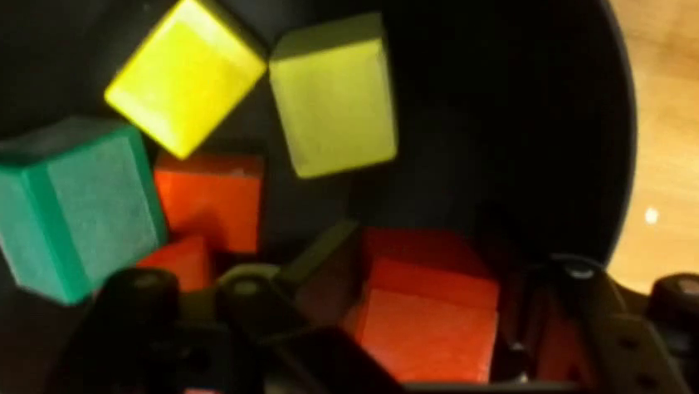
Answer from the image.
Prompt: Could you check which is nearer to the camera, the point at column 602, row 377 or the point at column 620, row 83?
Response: the point at column 602, row 377

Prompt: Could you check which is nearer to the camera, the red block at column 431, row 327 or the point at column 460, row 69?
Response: the red block at column 431, row 327

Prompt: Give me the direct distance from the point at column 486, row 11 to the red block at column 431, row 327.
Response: about 0.082 metres

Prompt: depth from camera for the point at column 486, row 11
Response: about 0.163 metres

